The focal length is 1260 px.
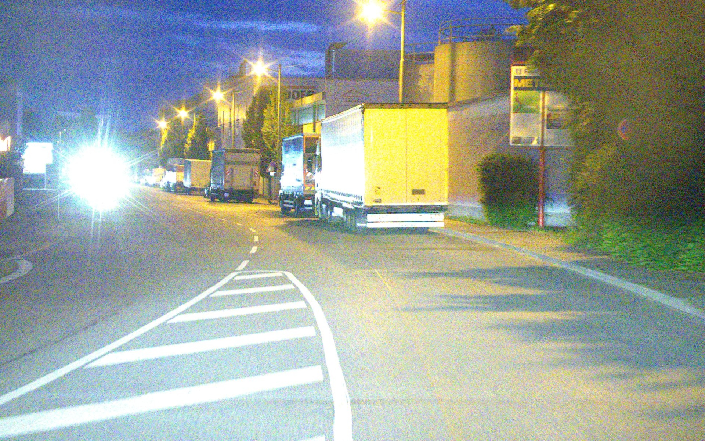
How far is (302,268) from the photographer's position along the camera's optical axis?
903 inches

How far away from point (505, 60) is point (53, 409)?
165 ft

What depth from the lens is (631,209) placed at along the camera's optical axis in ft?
78.4

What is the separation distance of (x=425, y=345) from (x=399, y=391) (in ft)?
9.05

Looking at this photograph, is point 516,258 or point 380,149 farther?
point 380,149

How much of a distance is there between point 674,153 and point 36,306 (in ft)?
37.6

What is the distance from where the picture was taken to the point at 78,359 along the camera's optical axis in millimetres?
11111

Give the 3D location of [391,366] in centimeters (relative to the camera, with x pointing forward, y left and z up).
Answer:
(1083, -35, -129)

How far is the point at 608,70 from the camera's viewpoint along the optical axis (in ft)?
65.7

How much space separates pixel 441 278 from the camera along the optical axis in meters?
20.7

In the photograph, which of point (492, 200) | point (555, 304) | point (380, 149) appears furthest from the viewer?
point (492, 200)

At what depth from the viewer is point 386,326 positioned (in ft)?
45.6

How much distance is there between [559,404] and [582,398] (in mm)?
320

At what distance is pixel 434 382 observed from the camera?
10082 millimetres

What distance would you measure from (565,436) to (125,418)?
112 inches

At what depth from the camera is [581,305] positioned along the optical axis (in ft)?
54.2

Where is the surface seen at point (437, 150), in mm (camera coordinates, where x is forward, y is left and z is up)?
(37815, -2609, 1945)

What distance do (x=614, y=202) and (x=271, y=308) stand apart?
14918mm

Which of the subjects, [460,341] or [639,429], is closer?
[639,429]

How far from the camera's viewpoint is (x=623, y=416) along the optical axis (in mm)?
8456

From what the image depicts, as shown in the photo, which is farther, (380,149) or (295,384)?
(380,149)

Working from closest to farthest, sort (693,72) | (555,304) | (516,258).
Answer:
1. (555,304)
2. (693,72)
3. (516,258)

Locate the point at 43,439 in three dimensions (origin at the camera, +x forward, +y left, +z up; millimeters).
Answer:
(7599, 1852, -1340)
